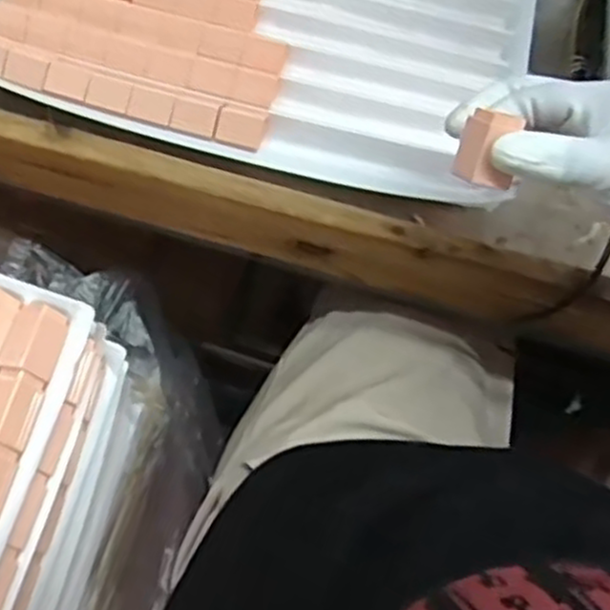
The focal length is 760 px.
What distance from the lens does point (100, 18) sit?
498mm

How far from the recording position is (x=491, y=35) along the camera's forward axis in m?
0.549

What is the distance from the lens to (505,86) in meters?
0.411

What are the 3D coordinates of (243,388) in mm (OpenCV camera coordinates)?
(-83, 99, 1000)

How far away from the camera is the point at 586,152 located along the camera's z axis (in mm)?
375

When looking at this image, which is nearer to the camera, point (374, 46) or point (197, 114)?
point (197, 114)

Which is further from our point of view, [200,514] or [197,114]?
[200,514]

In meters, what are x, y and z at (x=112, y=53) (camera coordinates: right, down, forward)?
(-0.134, -0.173, 0.491)

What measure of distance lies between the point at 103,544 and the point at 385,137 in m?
0.376

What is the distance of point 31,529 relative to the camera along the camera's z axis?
40.6cm

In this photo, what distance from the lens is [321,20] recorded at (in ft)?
1.759

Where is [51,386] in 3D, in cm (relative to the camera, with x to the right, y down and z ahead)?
(-13.8, 4.2, 40.9)

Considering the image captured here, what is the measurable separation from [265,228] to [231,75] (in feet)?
0.351

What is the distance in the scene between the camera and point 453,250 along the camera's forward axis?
1.646ft

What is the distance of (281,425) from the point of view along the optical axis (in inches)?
21.47

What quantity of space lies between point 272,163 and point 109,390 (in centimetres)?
18.1

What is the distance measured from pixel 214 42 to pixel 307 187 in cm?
12.2

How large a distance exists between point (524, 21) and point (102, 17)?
1.006 ft

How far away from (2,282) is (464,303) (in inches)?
12.18

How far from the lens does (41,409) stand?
405 millimetres
